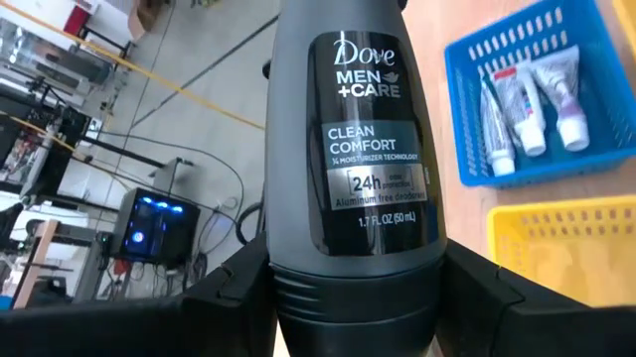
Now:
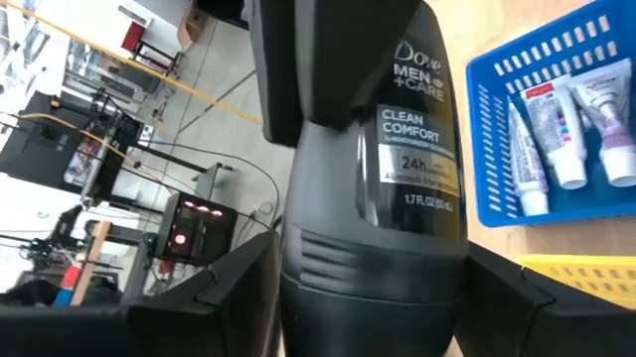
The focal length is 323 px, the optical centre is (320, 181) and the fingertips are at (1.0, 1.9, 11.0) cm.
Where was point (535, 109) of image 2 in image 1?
[502, 89]
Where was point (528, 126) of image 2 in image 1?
[497, 103]
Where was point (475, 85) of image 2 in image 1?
[452, 67]
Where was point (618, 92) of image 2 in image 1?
[569, 72]
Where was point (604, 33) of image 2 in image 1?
[558, 23]
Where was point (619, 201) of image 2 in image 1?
[572, 161]
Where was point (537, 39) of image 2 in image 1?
[504, 27]
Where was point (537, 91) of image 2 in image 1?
[503, 74]
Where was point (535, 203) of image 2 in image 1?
[504, 168]
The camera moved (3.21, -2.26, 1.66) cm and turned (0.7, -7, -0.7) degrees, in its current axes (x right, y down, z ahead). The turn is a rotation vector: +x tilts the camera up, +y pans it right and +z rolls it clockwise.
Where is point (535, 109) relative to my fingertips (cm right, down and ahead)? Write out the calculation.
Same point in image 1: (502, 89)
Lens distortion: small
Corrected for the turn = (502, 89) rotated by (-0.7, 7, 0.7) degrees = (559, 89)
Disparity in x = 559 - 535 = 24 px
Pixels from centre = 559 - 320 = 239 px
Depth = (focal length × move right - pixels from centre × move ahead) / disparity = (323 × 3.21 - 239 × 1.66) / 24 = (1036.83 - 396.74) / 24 = 640.09 / 24 = 26.7 cm
Right of the camera ≈ 17.9 cm
Down from the camera ≈ -6.1 cm
Offset = (right, down, depth) - fingertips = (17.9, -6.1, 26.7) - (1.0, 1.9, 11.0) = (16.9, -8.0, 15.7) cm
Between the fingers? no
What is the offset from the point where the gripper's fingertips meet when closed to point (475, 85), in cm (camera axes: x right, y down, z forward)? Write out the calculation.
Same point in image 1: (452, 67)
Lens distortion: small
Corrected for the turn = (452, 67) rotated by (-0.7, 7, 0.7) degrees = (501, 67)
Disparity in x = 501 - 475 = 26 px
Pixels from centre = 501 - 320 = 181 px
Depth = (focal length × move right - pixels from centre × move ahead) / disparity = (323 × 3.21 - 181 × 1.66) / 26 = (1036.83 - 300.46) / 26 = 736.37 / 26 = 28.3 cm
Right of the camera ≈ 13.7 cm
Down from the camera ≈ -8.5 cm
Offset = (right, down, depth) - fingertips = (13.7, -8.5, 28.3) - (1.0, 1.9, 11.0) = (12.7, -10.4, 17.3) cm
Between the fingers? no
